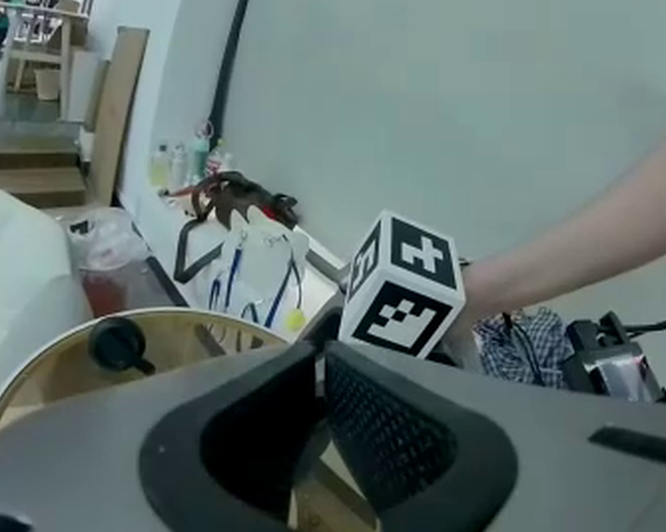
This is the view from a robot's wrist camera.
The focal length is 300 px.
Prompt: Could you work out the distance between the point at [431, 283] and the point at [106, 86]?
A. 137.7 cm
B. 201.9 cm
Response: B.

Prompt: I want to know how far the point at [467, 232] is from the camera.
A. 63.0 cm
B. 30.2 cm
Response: A.

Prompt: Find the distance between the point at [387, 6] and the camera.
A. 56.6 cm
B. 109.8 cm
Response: A.

